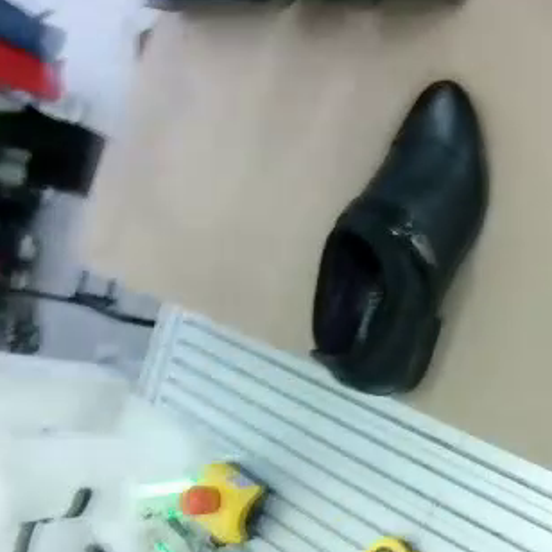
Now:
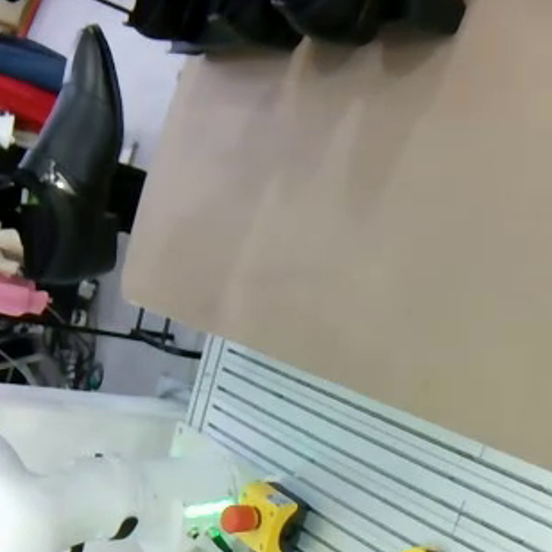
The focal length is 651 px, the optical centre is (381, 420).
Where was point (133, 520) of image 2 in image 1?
[83, 495]
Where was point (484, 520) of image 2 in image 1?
[461, 512]
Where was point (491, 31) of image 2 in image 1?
[504, 7]
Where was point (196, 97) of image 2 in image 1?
[171, 53]
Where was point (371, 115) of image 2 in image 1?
[367, 84]
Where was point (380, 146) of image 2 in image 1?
[376, 117]
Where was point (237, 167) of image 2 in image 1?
[213, 130]
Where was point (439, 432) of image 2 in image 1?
[416, 419]
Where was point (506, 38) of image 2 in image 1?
[519, 16]
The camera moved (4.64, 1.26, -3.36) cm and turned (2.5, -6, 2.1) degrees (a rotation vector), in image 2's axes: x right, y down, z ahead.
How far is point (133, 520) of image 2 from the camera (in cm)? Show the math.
Same point in image 1: (83, 495)
Lens distortion: too large to triangulate
Depth by eye ~ 81.4 cm
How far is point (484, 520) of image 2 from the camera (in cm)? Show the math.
Same point in image 1: (461, 512)
Lens distortion: small
Corrected for the turn = (461, 512) rotated by (-2.5, 6, -2.1) degrees = (536, 539)
Shift in x = 536 - 484 = 52 px
Pixels from centre = 536 - 381 = 155 px
Depth = (focal length * move right - pixels from centre * move ahead) / shift = (651 * 4.64 - 155 * (-3.36)) / 52 = (3020.64 - (-520.8)) / 52 = 3541.44 / 52 = 68.1 cm
